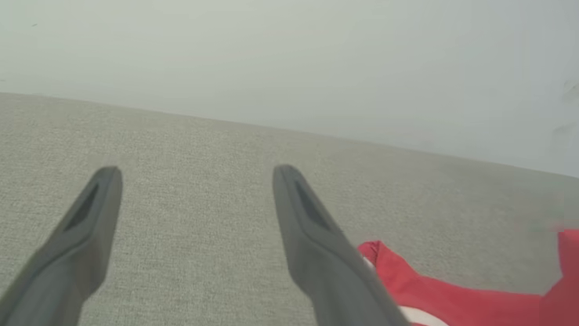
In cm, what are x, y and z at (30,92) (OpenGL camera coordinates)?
(-47.9, 13.3, -63.8)

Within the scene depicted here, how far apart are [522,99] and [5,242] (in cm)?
91.5

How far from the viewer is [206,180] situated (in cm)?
37.0

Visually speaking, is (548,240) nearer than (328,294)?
No

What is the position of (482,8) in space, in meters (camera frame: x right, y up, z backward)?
(0.334, 0.274, -0.735)

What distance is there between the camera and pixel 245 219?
0.334m

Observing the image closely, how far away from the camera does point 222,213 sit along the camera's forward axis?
333 millimetres

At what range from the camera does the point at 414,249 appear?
0.366 meters

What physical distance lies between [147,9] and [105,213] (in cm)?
62.6

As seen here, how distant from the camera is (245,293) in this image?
268 millimetres

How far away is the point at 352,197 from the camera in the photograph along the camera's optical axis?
0.414 m

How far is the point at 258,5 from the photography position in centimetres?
64.8

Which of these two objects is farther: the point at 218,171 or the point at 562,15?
the point at 562,15

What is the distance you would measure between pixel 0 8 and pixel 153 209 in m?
0.536

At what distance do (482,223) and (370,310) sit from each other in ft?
1.361

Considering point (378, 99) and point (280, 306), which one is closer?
point (280, 306)

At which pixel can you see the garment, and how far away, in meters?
[464,319], 0.301 meters

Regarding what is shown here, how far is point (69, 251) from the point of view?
0.224 feet
